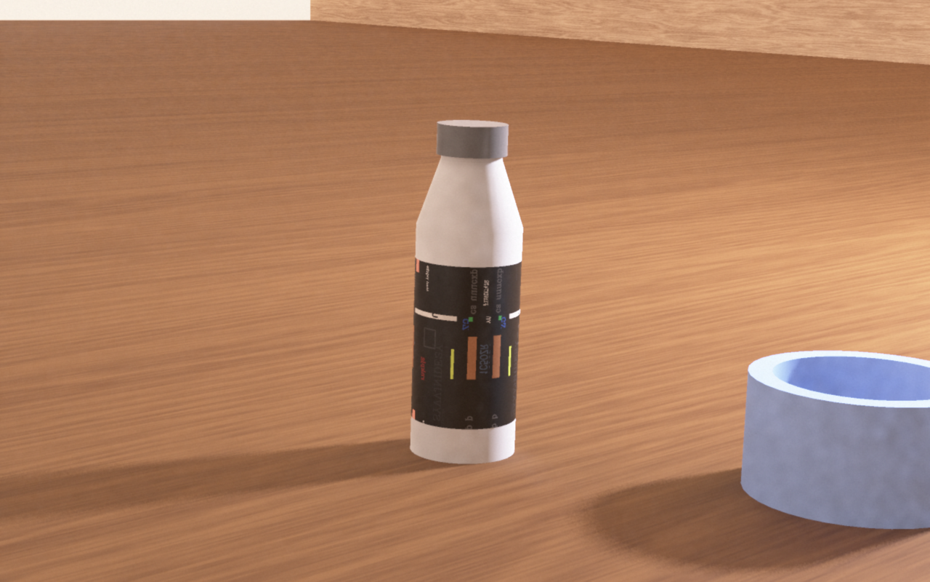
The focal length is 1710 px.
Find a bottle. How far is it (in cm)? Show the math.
Position in the image: (466, 301)
Edge pixels: (462, 463), (472, 120)
Size in the image = √((472 − 462)² + (463 − 120)²) = 343 px
Real size ≈ 14.4 cm
Distance = focal length × real size ÷ size in the image = 1710 × 14.4 ÷ 343 = 71.8 cm
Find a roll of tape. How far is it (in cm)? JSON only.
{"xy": [840, 438], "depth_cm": 65.4}
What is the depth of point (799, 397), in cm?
66.1
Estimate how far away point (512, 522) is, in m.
0.650
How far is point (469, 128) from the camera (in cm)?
70.5
